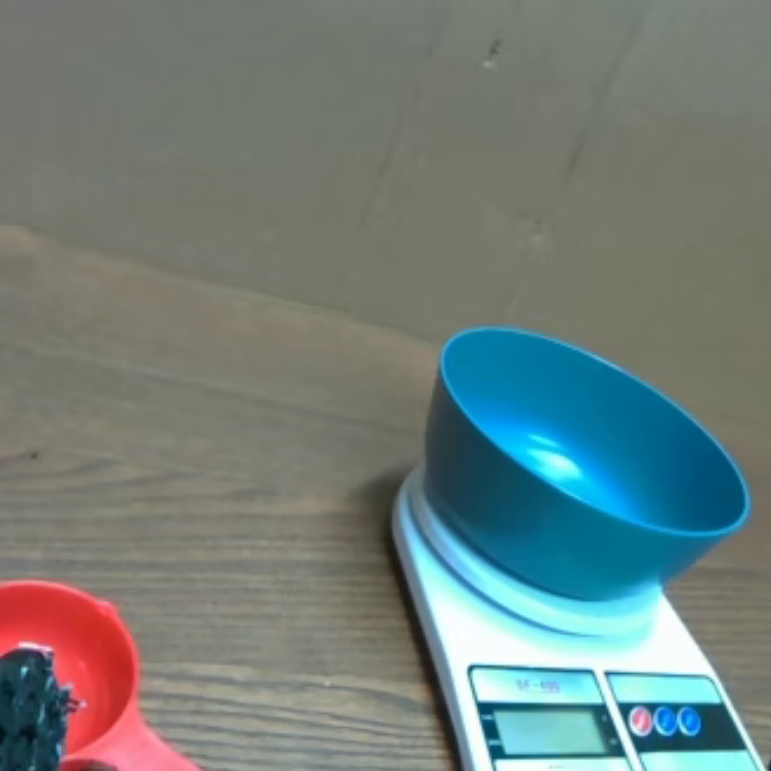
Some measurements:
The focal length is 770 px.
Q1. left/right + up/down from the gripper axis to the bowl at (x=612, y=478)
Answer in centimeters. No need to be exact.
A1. 10 cm to the right, 16 cm down.

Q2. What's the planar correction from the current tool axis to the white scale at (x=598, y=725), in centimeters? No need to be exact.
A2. 7 cm to the right, 19 cm down.

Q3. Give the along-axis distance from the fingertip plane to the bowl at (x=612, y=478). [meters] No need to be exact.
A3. 0.33 m.

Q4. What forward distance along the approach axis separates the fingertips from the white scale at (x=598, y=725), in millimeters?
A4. 169 mm.

